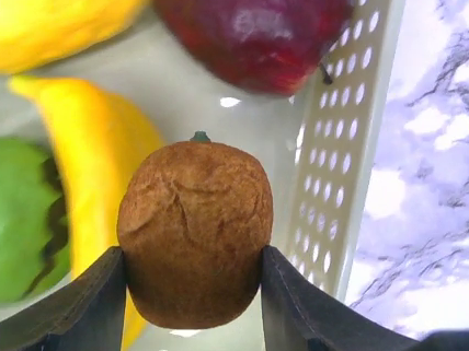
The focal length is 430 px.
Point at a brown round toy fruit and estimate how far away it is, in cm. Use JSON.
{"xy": [195, 225], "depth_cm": 12.7}
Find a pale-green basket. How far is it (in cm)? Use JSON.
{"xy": [353, 143], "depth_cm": 18.2}
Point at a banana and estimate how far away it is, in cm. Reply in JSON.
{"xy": [96, 165], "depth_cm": 18.3}
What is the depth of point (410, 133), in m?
0.255
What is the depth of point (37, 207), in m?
0.184
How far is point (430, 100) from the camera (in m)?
0.252
